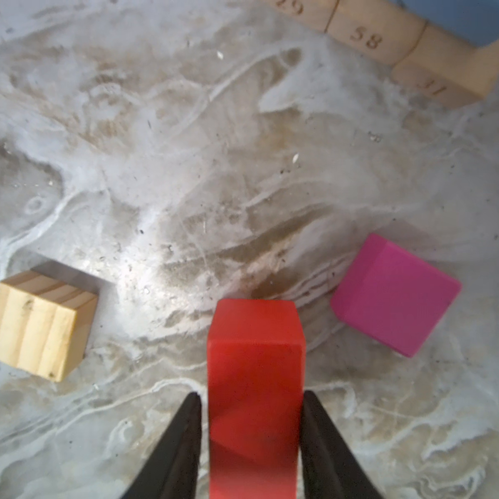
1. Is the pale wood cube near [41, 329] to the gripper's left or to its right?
left
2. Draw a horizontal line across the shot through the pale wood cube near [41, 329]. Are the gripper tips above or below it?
below
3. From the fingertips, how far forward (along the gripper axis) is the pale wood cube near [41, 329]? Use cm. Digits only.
1.7
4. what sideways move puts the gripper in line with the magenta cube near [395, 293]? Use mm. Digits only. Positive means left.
-49
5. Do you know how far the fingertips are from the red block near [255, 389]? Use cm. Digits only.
1.5
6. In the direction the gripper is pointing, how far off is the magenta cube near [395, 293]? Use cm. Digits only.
1.4
